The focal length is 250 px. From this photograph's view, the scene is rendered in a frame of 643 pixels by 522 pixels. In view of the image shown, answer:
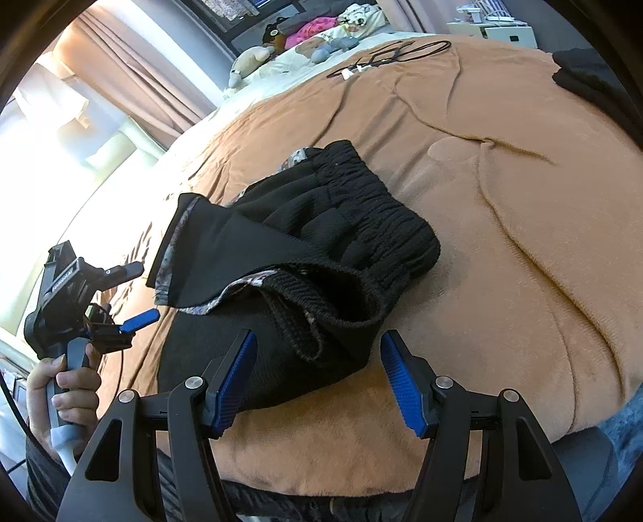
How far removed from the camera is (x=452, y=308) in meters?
0.139

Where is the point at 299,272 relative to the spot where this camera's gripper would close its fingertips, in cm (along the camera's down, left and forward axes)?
(-3.7, 1.5, 1.3)

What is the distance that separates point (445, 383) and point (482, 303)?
0.081 meters

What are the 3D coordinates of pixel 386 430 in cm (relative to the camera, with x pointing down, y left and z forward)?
(8.9, -3.5, 12.0)

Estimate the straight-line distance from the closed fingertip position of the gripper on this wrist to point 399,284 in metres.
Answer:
0.057

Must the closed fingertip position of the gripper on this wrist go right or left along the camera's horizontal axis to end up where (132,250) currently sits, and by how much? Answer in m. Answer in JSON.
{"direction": "left", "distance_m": 0.689}

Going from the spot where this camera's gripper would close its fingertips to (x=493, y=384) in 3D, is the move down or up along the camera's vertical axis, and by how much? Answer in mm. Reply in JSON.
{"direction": "down", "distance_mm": 23}

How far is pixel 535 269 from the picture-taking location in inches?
4.67

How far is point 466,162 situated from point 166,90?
1.801 metres

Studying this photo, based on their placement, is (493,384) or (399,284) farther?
(399,284)

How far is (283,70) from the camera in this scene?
116.5cm

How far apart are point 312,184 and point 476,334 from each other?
0.172 meters

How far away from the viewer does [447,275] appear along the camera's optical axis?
0.151 meters

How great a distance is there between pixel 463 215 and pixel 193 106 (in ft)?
5.823

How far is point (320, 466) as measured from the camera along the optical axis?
124mm

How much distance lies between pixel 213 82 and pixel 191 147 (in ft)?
2.206

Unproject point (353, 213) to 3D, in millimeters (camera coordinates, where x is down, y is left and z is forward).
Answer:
(-42, -21, 176)

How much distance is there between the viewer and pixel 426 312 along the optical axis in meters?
0.147

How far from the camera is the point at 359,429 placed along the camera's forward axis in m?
0.128

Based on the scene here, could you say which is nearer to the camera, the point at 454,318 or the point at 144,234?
the point at 454,318

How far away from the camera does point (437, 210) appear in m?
0.181

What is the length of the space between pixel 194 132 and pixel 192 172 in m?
0.487

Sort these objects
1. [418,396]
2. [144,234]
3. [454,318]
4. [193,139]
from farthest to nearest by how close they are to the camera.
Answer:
[193,139], [144,234], [454,318], [418,396]

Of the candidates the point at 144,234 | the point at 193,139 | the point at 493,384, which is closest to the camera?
the point at 493,384

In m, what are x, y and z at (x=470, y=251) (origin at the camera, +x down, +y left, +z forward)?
(-0.014, -0.100, 0.150)

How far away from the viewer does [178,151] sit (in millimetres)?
1060

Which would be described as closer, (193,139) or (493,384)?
(493,384)
